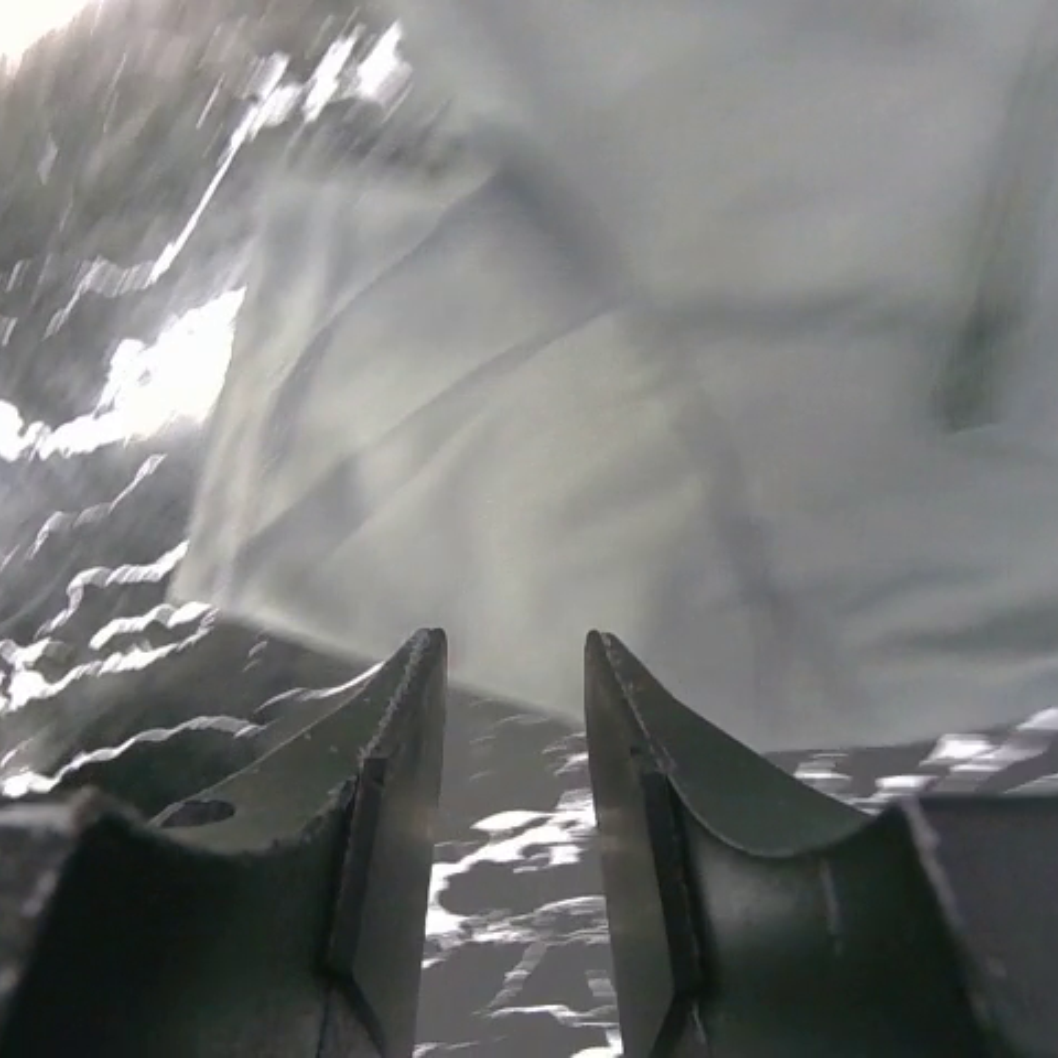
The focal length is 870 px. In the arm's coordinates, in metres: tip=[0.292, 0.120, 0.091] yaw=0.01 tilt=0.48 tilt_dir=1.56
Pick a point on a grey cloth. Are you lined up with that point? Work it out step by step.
Grey cloth: at (790, 369)
Where the gripper would land: (512, 494)
Offset right in the picture ≈ 0.067 m
Offset up in the picture ≈ 0.032 m
Picture right, in the arm's axes = (cos(yaw), sin(yaw)) = (cos(0.01), sin(0.01)) = (1.000, 0.010)
Picture up, in the arm's axes = (-sin(yaw), cos(yaw)) = (-0.010, 1.000)
Move = offset right × picture right + offset up × picture up = 0.067 × (1.000, 0.010) + 0.032 × (-0.010, 1.000) = (0.067, 0.033) m
Goal = tip + move = (0.292, 0.120) + (0.067, 0.033) = (0.359, 0.153) m
Length of the move = √(0.067² + 0.033²) = 0.075 m
Lined up (within 0.02 m)? 0.075 ≥ 0.02, so no
